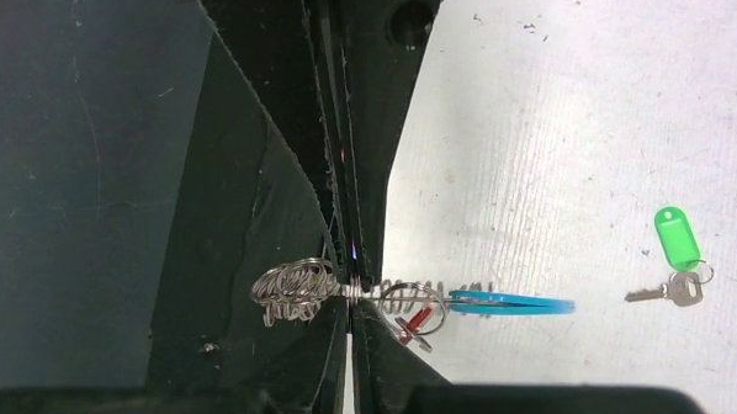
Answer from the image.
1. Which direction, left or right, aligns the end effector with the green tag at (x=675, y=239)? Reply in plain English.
I'm going with right.
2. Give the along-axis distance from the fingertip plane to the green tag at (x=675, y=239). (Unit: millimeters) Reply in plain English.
Still 156 mm.
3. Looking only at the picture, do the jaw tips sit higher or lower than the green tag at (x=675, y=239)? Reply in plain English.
In the picture, the jaw tips appear lower than the green tag at (x=675, y=239).
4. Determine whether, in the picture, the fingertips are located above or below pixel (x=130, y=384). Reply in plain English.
The fingertips appear above pixel (x=130, y=384) in the picture.
